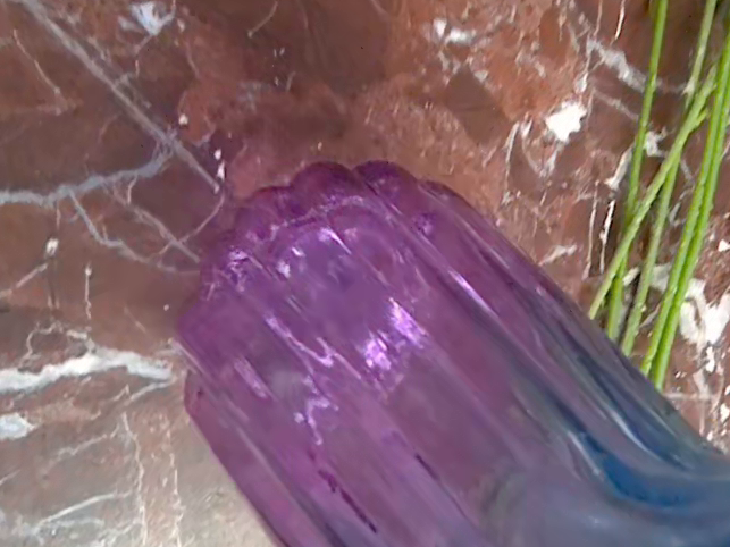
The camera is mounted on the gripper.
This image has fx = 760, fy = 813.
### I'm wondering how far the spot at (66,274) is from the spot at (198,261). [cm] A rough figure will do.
4

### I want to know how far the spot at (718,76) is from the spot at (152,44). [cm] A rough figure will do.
24

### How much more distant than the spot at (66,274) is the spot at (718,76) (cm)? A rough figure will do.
6

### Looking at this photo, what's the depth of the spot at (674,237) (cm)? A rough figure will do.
37

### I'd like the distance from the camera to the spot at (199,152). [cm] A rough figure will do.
29

